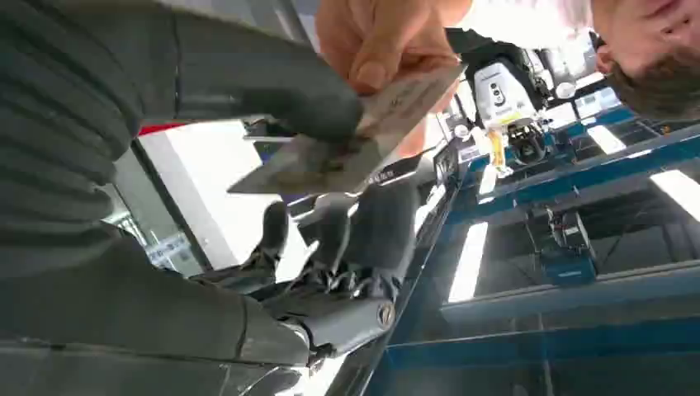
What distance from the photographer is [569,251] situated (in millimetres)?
1656

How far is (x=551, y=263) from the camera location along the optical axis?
1693 mm
